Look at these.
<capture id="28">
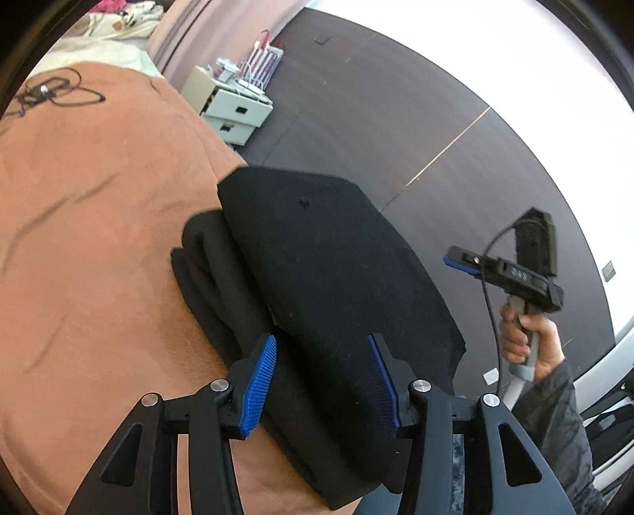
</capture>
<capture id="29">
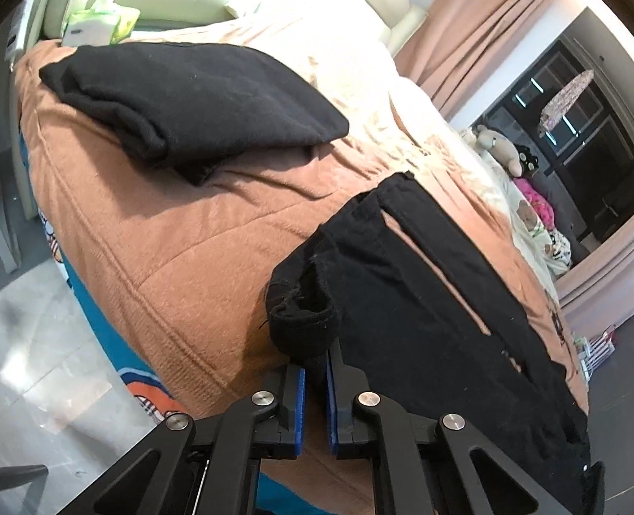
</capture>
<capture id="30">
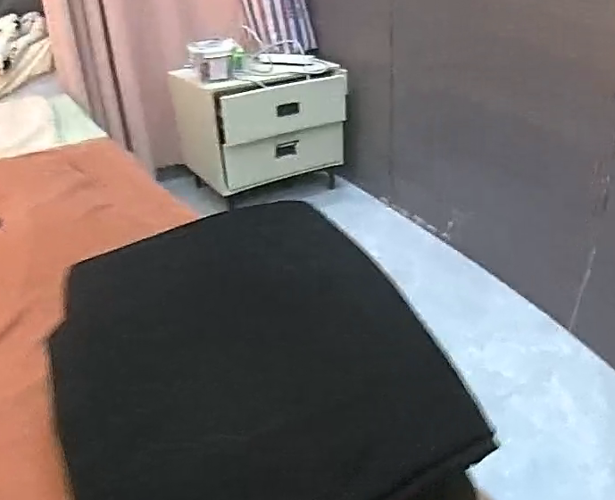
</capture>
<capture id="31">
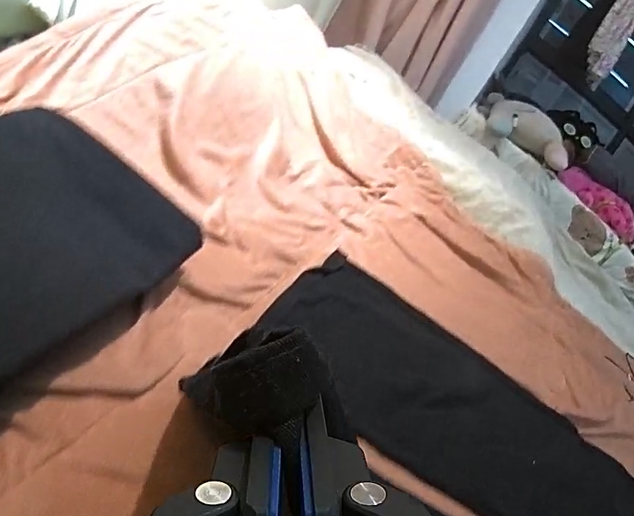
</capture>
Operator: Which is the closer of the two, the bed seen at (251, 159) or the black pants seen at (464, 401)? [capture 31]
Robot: black pants
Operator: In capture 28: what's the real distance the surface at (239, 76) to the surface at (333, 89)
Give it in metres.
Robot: 0.536
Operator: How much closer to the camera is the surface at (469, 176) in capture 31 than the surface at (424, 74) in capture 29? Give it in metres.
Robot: 0.239
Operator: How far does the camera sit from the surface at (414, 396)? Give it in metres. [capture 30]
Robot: 0.395
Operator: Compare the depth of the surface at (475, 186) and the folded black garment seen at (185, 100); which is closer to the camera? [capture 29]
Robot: folded black garment seen at (185, 100)
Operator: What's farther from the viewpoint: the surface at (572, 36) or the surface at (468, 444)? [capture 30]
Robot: surface at (572, 36)
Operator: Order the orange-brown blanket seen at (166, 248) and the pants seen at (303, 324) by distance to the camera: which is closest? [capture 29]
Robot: pants
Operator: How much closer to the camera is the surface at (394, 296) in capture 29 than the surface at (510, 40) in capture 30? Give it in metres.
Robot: 0.967
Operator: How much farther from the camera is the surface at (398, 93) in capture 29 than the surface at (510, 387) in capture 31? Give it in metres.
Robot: 0.196
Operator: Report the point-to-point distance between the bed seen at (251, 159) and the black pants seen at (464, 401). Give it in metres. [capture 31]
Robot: 0.386
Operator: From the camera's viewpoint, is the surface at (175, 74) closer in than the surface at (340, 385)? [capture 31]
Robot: No.
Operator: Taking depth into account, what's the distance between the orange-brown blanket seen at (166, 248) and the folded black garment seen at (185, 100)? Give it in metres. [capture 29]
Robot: 0.101
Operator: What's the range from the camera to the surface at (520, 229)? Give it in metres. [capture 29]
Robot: 1.128
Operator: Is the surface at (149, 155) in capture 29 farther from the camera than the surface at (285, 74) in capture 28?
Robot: No.
